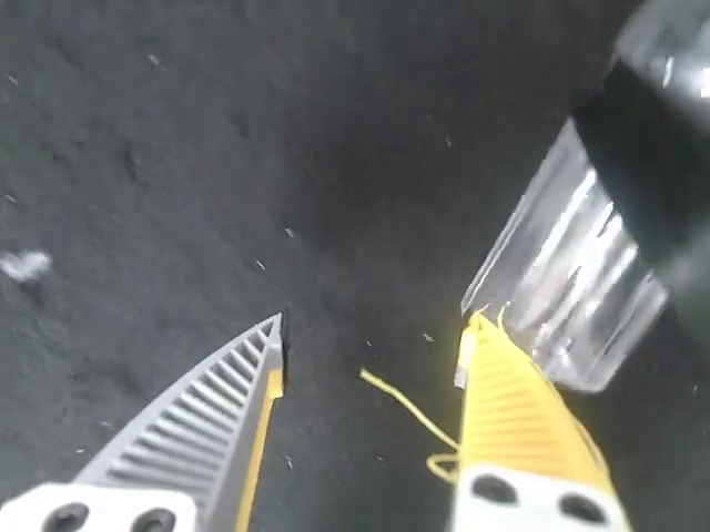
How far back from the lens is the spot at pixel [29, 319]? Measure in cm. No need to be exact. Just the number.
16
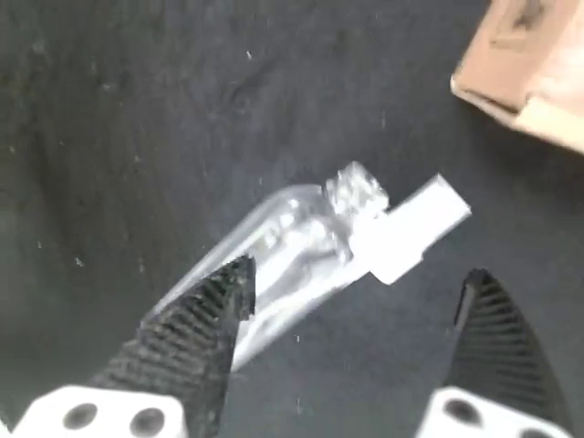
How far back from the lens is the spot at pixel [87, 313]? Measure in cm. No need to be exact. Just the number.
20
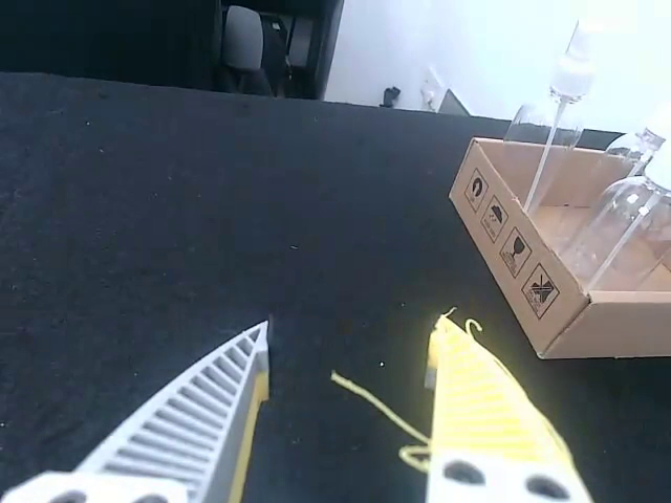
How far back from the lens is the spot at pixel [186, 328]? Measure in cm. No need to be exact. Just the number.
24
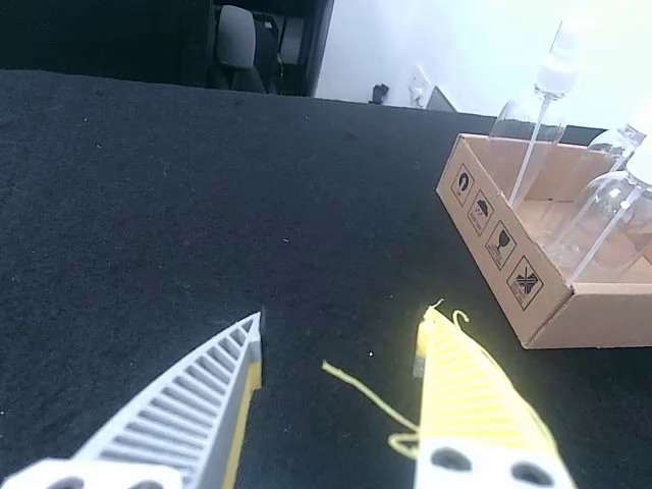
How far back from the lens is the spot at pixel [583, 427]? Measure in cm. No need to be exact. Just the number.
23
